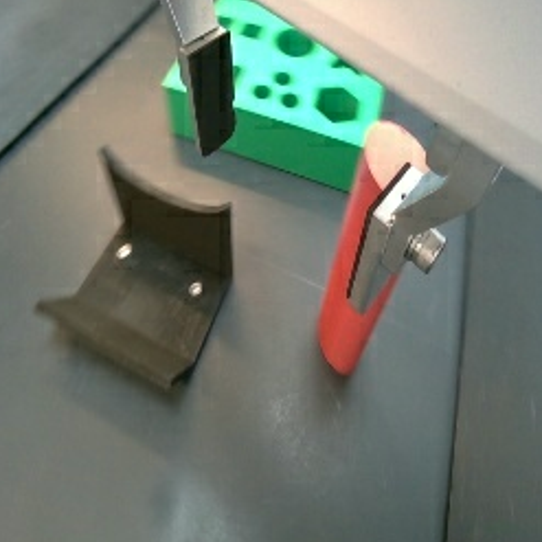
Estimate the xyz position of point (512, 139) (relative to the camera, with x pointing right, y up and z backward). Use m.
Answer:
(0.045, 0.018, -0.064)

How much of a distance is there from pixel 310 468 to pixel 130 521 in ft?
0.424

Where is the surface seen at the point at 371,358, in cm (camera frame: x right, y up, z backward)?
(8.7, -5.7, -29.7)

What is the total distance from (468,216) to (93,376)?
15.43 inches

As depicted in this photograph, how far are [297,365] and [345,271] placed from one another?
92 millimetres

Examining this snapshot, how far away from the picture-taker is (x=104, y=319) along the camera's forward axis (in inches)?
11.00

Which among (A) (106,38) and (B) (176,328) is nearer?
(B) (176,328)

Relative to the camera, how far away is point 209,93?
0.141m

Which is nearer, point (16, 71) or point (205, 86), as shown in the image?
point (205, 86)

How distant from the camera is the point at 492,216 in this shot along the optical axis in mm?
350

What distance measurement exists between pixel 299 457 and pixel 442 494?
0.107 meters

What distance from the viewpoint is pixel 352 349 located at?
0.864ft

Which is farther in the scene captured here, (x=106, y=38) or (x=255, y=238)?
(x=106, y=38)

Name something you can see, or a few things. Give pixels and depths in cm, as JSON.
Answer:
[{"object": "peg", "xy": [356, 286], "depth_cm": 13.7}, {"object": "fixture", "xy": [145, 275], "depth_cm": 31.1}]

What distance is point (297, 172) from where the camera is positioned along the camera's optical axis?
385 millimetres

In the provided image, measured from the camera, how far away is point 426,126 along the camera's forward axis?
44.5cm

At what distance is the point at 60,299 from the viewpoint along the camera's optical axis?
0.912 feet

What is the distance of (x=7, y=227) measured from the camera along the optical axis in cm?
33.3
